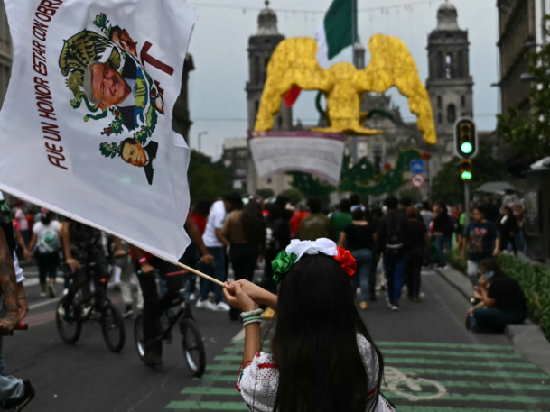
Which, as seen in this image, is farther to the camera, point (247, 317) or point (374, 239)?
point (374, 239)

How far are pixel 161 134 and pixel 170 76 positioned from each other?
367mm

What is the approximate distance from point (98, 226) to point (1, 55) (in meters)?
40.0

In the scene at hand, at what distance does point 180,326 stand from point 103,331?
1.73 m

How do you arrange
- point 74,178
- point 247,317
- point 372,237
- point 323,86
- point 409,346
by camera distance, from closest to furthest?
1. point 247,317
2. point 74,178
3. point 409,346
4. point 372,237
5. point 323,86

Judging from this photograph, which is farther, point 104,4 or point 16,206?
point 16,206

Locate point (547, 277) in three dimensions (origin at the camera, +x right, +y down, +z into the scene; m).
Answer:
(4.08, 1.07, 14.48)

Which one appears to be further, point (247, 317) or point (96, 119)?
point (96, 119)

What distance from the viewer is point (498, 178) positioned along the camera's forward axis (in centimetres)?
6561

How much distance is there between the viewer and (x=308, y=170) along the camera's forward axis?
91.2 ft

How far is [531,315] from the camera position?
12794 millimetres

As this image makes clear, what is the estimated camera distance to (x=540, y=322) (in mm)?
11669

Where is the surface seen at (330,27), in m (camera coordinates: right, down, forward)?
(2.06, -6.68, 36.16)

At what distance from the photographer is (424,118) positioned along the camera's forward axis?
31.8 meters

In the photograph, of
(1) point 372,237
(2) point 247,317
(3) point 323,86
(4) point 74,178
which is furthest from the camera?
(3) point 323,86

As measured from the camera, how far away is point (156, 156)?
4460 millimetres

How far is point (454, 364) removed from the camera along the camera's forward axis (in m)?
9.58

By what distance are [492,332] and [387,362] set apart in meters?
2.93

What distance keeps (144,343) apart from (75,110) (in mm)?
4958

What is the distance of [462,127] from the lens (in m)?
17.2

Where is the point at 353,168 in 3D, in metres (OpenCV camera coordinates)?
(2.83, -1.37, 34.93)

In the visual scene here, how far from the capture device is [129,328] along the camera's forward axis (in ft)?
40.6

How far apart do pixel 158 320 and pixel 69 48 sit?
4.84 m
